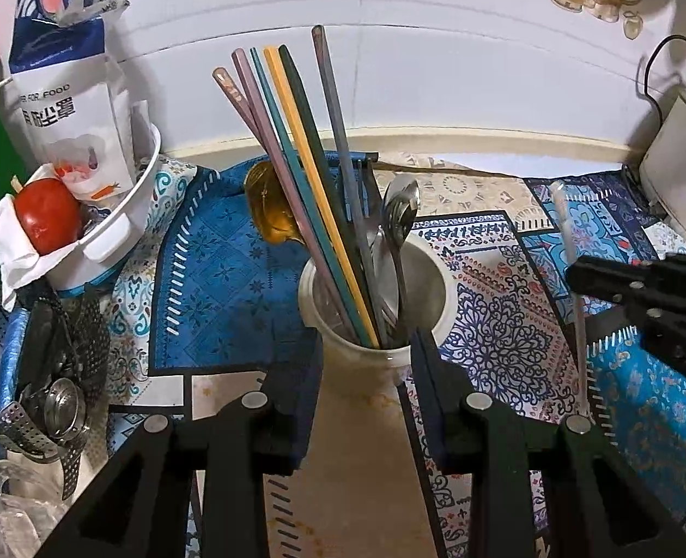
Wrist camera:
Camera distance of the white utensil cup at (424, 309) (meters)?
Maybe 0.212 m.
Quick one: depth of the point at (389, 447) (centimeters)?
22.7 cm, roughly.
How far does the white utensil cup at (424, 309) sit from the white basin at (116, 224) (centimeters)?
About 23.7 cm.
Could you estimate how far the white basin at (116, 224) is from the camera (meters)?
Approximately 0.215 m.
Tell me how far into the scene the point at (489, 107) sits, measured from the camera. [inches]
The depth is 14.0 in.
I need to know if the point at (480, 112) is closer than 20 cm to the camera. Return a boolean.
False
